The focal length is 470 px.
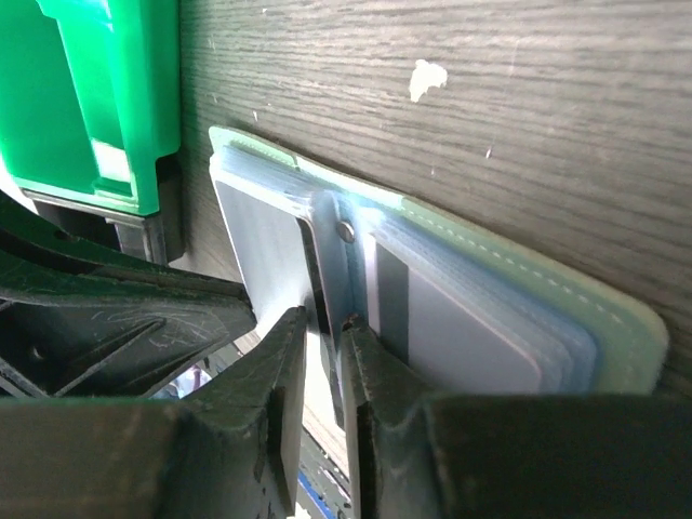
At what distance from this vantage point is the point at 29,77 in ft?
0.773

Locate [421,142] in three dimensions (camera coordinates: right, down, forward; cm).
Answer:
(1.5, -2.4, 9.7)

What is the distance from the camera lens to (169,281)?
0.598 ft

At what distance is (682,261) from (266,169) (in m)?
0.112

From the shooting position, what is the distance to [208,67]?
175 millimetres

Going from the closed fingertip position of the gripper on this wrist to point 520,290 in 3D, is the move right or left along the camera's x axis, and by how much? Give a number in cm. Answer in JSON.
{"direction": "right", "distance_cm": 4.0}

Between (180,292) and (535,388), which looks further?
(180,292)

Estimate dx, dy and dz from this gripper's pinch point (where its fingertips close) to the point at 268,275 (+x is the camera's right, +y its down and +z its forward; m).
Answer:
(-0.019, -0.014, 0.012)

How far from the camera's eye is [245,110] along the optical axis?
16.2cm

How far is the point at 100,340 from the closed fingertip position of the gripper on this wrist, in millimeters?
91

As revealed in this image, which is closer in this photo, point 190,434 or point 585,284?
point 190,434

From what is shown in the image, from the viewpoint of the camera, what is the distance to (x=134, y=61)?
15.4 centimetres

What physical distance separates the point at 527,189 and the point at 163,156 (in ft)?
0.702

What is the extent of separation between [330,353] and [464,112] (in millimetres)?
90

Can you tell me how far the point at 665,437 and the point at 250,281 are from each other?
0.157 meters

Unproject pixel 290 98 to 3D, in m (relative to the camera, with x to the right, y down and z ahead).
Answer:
(-0.016, -0.046, 0.134)

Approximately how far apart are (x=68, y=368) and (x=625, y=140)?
0.192m

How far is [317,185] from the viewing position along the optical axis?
13.0 cm

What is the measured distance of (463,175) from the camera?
9.1 cm

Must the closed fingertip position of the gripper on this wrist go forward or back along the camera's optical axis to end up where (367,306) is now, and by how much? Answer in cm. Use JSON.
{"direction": "back", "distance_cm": 1.9}

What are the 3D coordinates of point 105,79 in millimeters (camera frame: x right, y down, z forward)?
(-85, -64, 163)

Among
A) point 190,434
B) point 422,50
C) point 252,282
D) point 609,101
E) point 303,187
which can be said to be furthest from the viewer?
point 252,282

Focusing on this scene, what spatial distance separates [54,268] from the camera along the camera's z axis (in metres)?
0.174

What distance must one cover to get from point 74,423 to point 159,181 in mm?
233

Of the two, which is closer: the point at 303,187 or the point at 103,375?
the point at 303,187

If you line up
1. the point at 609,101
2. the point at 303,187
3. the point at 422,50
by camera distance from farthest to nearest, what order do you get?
the point at 303,187 → the point at 422,50 → the point at 609,101

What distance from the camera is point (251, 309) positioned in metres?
0.187
